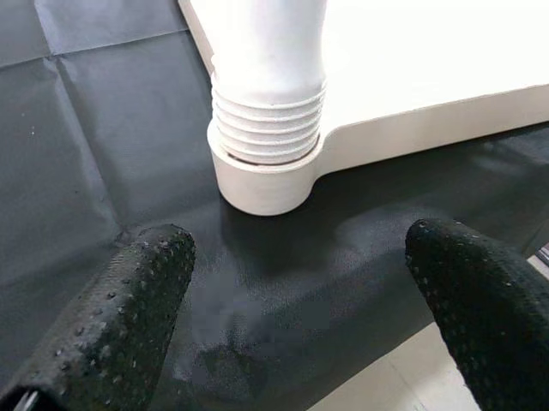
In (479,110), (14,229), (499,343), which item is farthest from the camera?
(479,110)

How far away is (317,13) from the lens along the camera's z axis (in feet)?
0.390

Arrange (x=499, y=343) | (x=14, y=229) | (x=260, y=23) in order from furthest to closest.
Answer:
(x=14, y=229) → (x=260, y=23) → (x=499, y=343)

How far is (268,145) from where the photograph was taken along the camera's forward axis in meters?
0.143

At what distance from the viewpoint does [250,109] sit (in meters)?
0.133

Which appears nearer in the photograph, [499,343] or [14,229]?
[499,343]

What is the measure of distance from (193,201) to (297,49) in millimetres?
101

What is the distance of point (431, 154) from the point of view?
0.220 meters

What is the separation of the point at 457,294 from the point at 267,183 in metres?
0.098

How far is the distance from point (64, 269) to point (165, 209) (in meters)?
0.053

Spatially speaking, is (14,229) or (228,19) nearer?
(228,19)

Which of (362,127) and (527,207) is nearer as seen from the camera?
(362,127)

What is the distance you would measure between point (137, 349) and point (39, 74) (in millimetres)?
263

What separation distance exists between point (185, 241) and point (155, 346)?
0.030 m

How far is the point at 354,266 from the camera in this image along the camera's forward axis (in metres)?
0.174

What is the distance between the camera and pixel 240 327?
15.1cm

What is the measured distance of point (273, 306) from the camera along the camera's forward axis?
0.518 feet

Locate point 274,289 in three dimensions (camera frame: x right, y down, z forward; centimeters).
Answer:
(-0.3, 4.0, 16.1)

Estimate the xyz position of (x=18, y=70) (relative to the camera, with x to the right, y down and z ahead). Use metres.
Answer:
(-0.187, -0.094, 0.248)

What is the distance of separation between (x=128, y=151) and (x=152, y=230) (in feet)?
0.453

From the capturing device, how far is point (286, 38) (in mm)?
119

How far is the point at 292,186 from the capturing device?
166mm

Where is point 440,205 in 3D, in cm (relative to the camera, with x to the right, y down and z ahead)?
(9.0, 0.2, 19.8)
